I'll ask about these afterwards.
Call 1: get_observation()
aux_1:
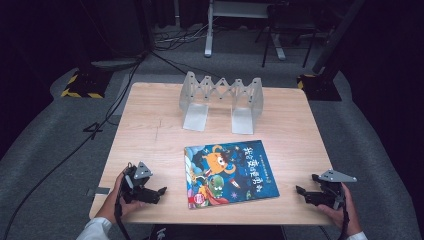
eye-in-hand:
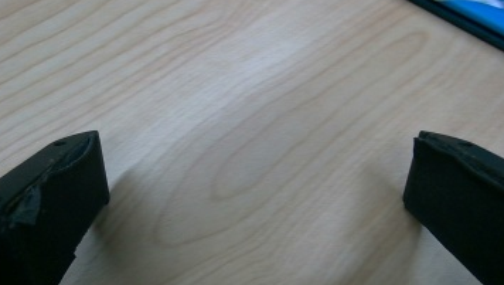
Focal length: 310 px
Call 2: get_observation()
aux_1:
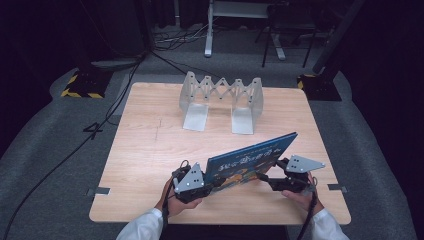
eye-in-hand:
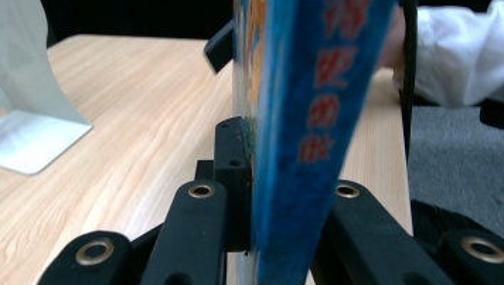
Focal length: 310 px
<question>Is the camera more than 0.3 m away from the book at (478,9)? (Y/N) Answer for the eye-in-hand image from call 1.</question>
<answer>N</answer>
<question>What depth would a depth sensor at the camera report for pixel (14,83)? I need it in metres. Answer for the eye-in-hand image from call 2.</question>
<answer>0.345 m or so.</answer>
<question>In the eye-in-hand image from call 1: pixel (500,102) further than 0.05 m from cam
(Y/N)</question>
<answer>Y</answer>
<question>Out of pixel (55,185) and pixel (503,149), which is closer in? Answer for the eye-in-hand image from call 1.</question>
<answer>Pretty sure it's pixel (55,185).</answer>
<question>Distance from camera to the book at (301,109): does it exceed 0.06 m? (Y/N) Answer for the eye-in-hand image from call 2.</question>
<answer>N</answer>
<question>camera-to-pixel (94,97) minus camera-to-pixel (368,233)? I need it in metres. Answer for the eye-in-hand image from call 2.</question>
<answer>by 0.341 m</answer>
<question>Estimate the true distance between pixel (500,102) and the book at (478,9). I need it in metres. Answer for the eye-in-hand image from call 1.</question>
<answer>~0.043 m</answer>
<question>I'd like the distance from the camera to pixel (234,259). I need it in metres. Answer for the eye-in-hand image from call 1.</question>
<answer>I'd estimate 0.091 m.</answer>
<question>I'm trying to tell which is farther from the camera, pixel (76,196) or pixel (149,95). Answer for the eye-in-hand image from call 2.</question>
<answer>Pixel (149,95), I'd say.</answer>
